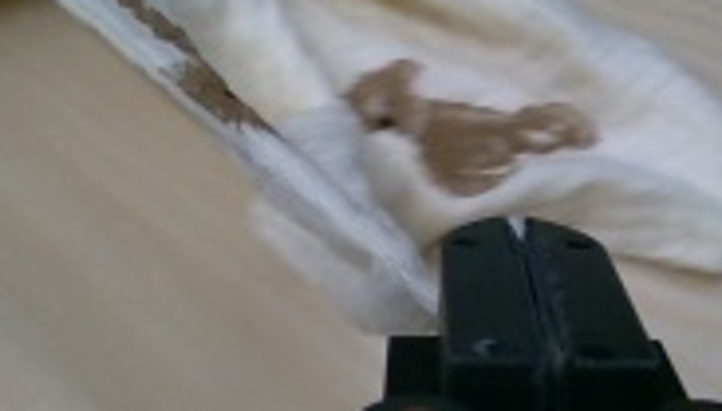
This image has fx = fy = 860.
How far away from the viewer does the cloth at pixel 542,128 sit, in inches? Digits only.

10.1

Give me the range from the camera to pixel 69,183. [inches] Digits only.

10.0

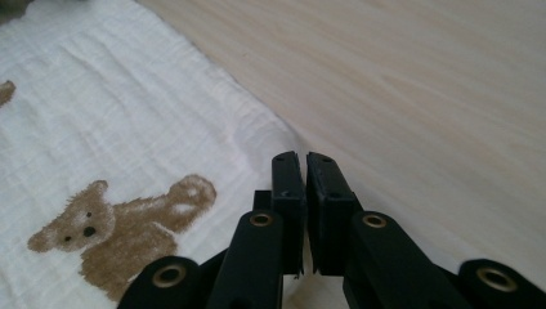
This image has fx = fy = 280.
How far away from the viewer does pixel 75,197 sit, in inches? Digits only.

5.7

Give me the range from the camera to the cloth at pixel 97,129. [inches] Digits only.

6.5

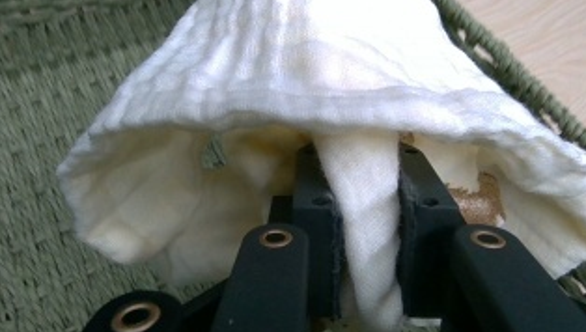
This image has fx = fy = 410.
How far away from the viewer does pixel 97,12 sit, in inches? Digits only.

10.9

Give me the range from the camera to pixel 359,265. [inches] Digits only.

3.2

